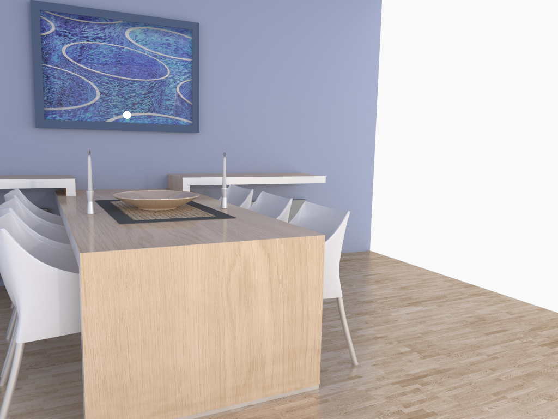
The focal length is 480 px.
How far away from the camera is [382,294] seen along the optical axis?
3659 mm

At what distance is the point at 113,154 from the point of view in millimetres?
3908

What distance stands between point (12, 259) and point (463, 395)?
77.5 inches

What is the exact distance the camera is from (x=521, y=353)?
2662 millimetres

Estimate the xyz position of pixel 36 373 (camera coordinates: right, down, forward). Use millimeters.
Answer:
(-1154, 783, 2302)

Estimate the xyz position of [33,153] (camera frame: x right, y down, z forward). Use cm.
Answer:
(-186, -43, 365)

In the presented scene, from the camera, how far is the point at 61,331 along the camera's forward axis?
1838mm

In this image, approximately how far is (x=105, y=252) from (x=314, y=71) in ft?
11.2

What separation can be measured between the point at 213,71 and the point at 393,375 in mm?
2938

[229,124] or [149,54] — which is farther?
[229,124]

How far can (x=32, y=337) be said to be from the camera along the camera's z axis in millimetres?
1790

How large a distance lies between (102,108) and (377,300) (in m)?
2.56

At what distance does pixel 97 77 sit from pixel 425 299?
3.00 metres

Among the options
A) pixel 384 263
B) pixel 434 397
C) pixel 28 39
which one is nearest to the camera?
pixel 434 397

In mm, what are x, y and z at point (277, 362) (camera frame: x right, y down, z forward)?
(-8, 665, 2102)

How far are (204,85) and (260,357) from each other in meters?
2.77

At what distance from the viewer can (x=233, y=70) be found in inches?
168

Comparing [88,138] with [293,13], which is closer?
[88,138]

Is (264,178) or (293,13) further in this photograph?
(293,13)

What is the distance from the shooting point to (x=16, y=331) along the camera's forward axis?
2.16 m

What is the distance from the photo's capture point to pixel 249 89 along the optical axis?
14.3 ft

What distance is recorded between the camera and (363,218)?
5.12 m

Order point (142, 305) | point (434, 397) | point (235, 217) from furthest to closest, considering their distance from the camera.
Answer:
point (235, 217) > point (434, 397) > point (142, 305)
